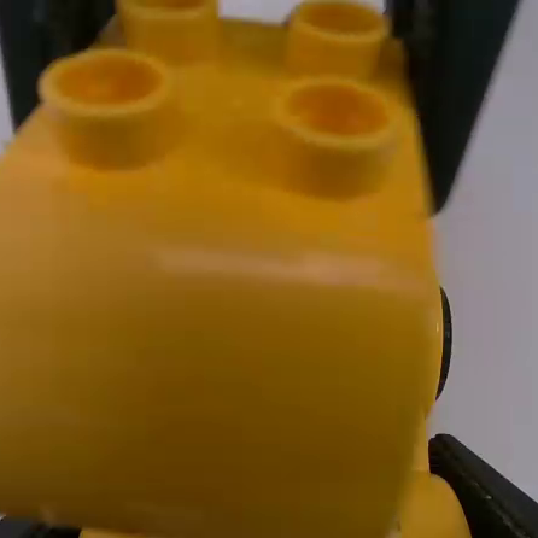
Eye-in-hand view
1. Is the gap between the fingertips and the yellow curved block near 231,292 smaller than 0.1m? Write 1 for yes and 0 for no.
1
